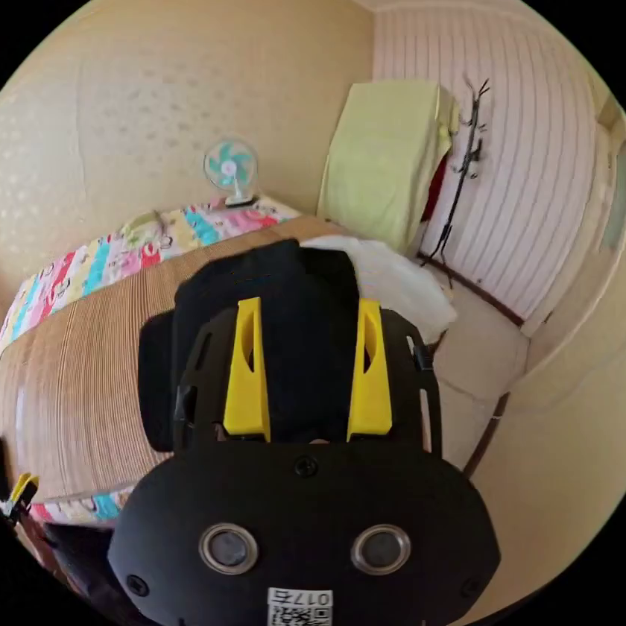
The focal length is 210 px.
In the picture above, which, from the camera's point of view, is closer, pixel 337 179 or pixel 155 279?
pixel 155 279

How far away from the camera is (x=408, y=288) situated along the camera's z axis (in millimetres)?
345

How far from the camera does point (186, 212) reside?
123.0 centimetres

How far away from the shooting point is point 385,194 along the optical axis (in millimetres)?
1613

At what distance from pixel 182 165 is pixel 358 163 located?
4.968ft

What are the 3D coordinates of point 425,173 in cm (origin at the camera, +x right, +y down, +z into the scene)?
(98.9, -119.4, 140.9)

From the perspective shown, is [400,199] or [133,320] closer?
[133,320]

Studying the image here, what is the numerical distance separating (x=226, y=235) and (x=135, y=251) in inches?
20.84

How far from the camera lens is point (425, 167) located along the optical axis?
1378 mm

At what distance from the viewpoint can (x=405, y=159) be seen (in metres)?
1.376

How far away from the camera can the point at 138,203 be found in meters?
1.053

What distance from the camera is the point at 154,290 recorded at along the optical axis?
0.645 m

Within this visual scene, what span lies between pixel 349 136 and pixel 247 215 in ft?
4.513

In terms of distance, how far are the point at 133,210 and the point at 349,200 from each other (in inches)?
74.04

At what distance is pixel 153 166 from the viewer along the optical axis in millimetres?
967

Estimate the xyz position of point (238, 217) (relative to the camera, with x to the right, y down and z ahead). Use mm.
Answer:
(-450, -576, 1141)

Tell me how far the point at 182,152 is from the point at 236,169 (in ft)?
1.550

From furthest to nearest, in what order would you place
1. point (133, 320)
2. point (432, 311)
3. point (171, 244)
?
1. point (171, 244)
2. point (133, 320)
3. point (432, 311)

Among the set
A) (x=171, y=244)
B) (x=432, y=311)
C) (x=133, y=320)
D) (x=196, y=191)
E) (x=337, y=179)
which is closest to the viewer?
(x=432, y=311)

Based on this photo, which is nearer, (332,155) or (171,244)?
(171,244)

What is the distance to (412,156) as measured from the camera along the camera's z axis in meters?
1.327

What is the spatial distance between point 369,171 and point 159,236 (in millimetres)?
1759

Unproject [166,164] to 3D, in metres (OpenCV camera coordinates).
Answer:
(-1.032, -1.044, 1.020)
